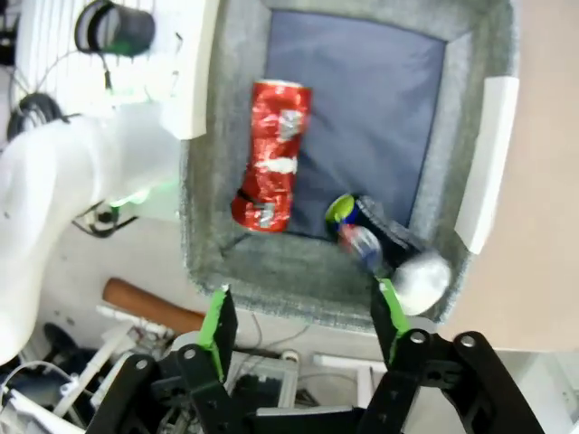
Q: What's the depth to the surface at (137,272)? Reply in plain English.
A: The depth of the surface at (137,272) is 137.4 centimeters.
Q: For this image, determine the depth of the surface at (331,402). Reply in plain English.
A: From the viewpoint of this photo, the surface at (331,402) is 162.9 centimeters away.
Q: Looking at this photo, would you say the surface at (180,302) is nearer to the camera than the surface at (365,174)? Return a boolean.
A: false
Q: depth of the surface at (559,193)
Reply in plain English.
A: The camera depth at the surface at (559,193) is 28.1 centimeters.
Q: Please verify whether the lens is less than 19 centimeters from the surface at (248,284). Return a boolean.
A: false
